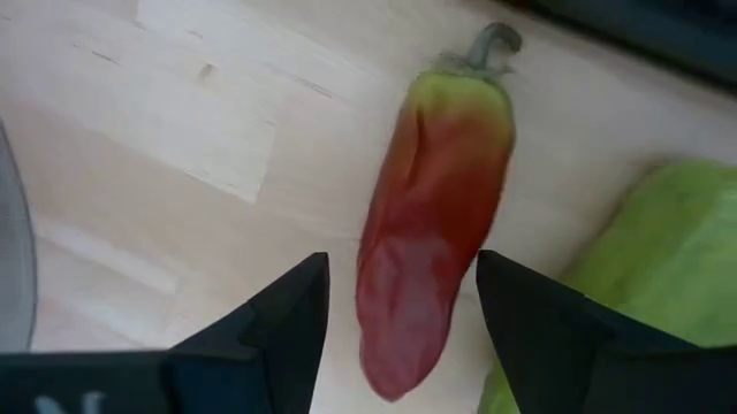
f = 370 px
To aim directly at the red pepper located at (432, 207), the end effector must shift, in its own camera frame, up.
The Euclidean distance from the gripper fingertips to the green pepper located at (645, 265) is 68mm.
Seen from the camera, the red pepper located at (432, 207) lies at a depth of 107mm.
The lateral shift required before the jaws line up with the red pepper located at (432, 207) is 8mm to the right.
